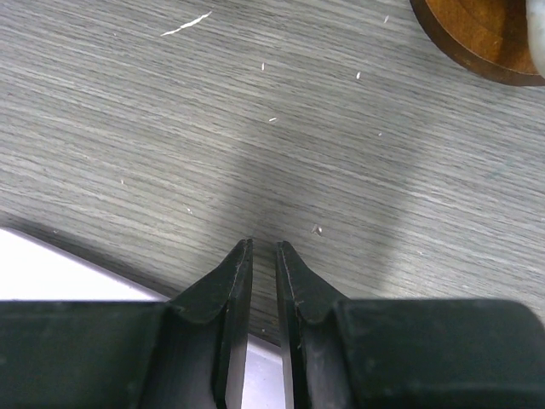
[request] I'm wondering how far the spot at [342, 13] is from the spot at [140, 352]. [centimeters]
[reply] 16.1
[request] From the camera's point of view, how much farther is the spot at [100, 100] than the spot at [140, 352]? [centimeters]
[reply] 12.9
[request] So is the spot at [331, 146] further from the camera than 20 centimetres, would you say? Reply YES or NO.
[reply] NO
